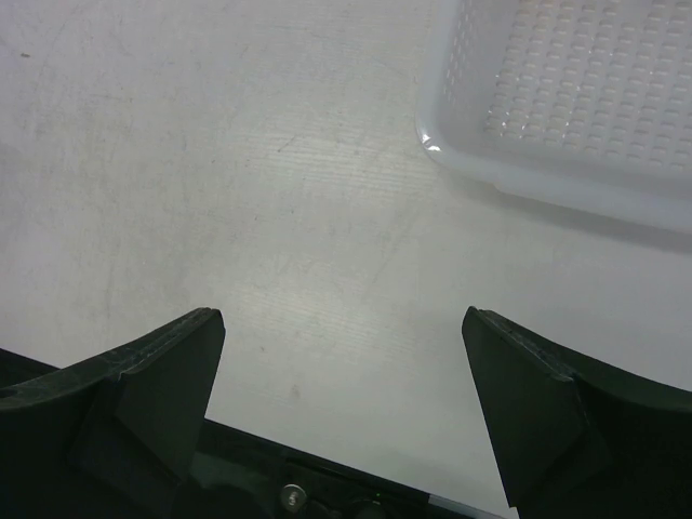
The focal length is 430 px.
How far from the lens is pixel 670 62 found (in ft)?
1.05

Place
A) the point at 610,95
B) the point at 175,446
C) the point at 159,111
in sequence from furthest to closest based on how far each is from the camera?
the point at 159,111 > the point at 610,95 > the point at 175,446

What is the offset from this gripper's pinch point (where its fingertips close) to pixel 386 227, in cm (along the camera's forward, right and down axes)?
(23.8, 4.2, -4.6)

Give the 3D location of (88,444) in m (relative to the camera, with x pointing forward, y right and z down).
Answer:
(0.072, -0.044, 0.032)

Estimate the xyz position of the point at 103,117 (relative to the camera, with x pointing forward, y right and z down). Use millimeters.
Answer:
(447, -255, -149)

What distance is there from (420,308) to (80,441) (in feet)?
1.10

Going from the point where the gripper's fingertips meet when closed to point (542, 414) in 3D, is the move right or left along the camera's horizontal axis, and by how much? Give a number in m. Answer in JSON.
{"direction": "right", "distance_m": 0.045}

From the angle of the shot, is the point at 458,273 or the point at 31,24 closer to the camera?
the point at 458,273

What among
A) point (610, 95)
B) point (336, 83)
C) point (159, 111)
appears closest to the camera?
point (610, 95)

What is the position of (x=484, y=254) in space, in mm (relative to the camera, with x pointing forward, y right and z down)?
(369, 122, -3)

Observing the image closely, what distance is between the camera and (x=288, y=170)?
0.41 metres

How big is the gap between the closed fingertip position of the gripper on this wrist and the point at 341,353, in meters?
0.27

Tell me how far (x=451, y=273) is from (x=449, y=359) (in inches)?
3.10

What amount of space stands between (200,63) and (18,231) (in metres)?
0.29

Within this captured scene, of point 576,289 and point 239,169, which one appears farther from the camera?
point 239,169

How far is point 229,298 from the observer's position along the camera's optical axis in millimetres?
432

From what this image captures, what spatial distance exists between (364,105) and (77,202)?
1.092ft

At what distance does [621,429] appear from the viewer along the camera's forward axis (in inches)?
2.49

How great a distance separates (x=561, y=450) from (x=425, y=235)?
0.31 meters

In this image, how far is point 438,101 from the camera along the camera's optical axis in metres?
0.27

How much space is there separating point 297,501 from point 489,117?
0.40 meters

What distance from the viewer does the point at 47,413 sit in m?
0.06

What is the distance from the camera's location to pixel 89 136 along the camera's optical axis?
45.3cm

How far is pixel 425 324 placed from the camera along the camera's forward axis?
0.39 m

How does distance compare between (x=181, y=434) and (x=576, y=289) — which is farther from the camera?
(x=576, y=289)

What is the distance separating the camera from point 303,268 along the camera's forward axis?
410 millimetres

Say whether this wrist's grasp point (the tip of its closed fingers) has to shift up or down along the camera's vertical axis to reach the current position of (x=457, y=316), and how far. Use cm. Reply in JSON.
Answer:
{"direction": "down", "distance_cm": 3.3}
